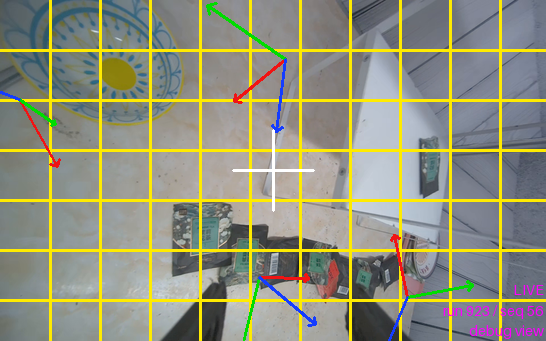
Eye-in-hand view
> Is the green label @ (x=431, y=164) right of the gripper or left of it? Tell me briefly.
Right, as far as I can tell.
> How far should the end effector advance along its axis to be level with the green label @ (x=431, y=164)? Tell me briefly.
22.0 centimeters along the approach axis.
